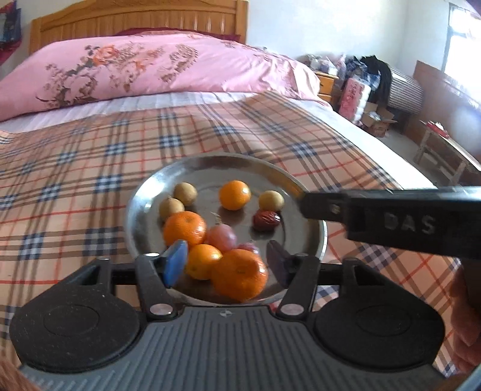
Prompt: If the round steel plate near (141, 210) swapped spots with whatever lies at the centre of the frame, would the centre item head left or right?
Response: left

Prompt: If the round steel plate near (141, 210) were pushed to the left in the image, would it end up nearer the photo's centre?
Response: no

